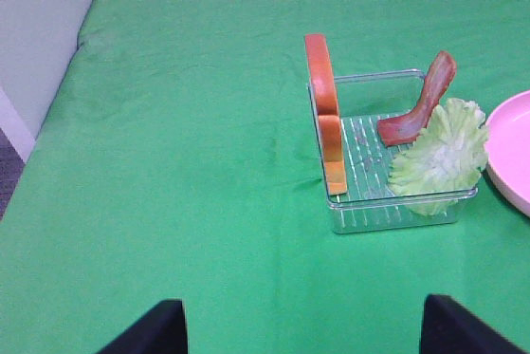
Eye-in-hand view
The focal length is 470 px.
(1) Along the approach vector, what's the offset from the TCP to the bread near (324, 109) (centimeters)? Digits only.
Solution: 30.1
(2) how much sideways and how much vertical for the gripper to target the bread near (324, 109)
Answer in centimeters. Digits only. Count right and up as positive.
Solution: [2.4, 0.8]
